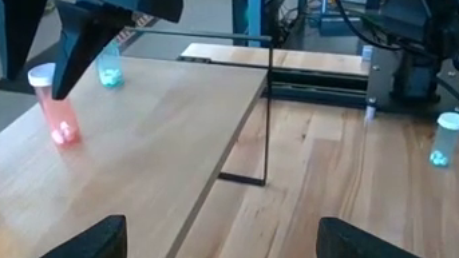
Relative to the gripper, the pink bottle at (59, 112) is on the left.
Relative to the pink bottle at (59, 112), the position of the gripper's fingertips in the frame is lower.
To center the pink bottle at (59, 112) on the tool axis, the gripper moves 4.5 in to the left and 0.9 in down.
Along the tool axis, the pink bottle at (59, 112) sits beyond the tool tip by 9.1 in.
